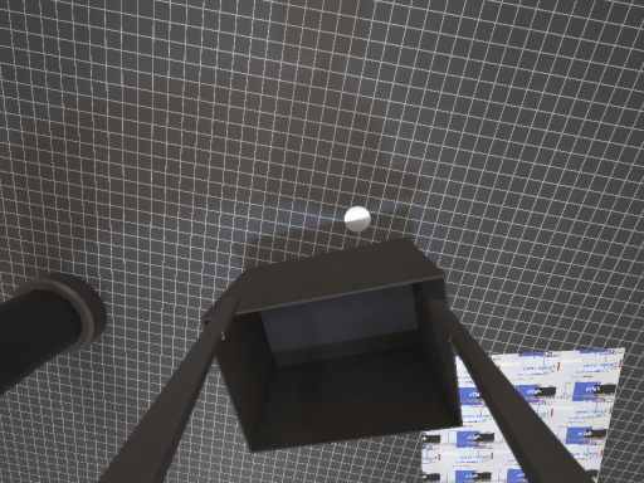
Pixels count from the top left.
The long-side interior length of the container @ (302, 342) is 16 centimeters.
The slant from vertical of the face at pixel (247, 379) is 0°.
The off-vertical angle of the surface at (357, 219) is 90°.
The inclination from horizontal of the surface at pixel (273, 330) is 1°.
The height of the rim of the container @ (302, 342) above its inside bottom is 10 centimeters.
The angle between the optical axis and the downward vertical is 15°.
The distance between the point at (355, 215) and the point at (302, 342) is 15 centimeters.
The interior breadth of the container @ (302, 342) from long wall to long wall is 12 centimeters.
